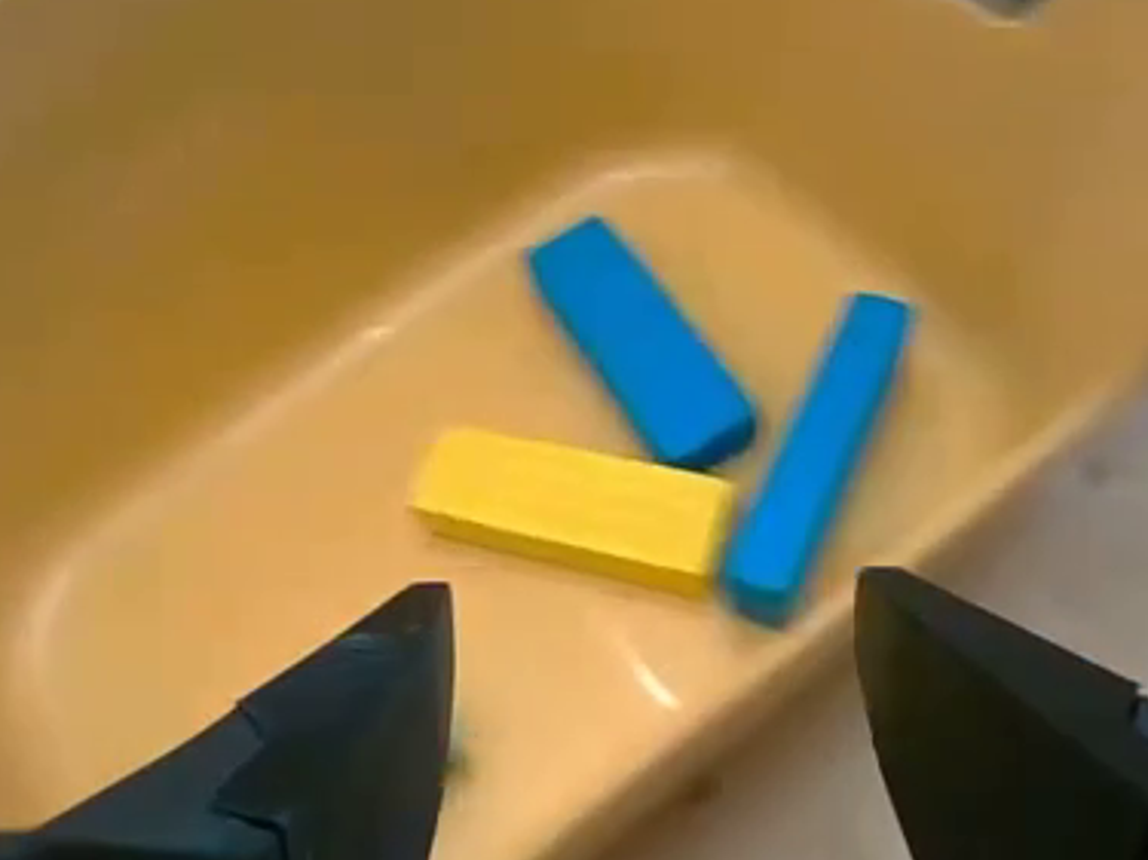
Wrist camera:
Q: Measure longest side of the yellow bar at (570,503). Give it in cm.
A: 7.4
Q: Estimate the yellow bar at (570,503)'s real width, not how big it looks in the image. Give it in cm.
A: 2.8
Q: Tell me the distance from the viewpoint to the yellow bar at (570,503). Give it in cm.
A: 22.8
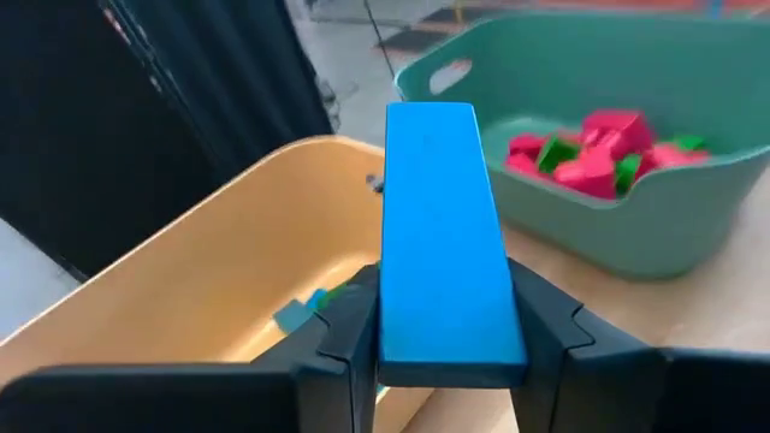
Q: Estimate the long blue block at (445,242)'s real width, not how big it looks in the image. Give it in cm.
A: 2.8
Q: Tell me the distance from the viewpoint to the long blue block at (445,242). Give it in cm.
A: 9.2
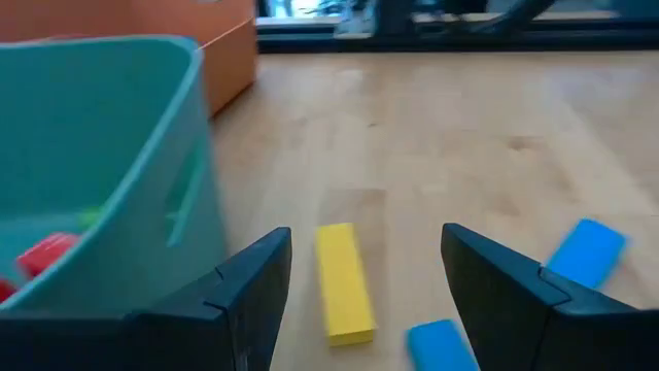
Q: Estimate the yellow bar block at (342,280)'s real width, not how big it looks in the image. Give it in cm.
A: 2.5
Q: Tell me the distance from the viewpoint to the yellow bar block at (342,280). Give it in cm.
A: 18.4
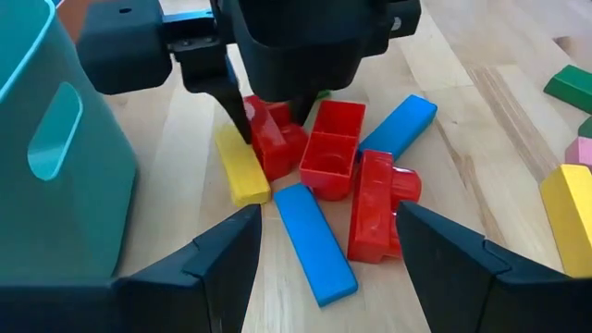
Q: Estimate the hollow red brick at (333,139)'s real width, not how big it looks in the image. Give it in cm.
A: 3.1
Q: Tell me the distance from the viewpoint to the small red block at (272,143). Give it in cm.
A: 20.7
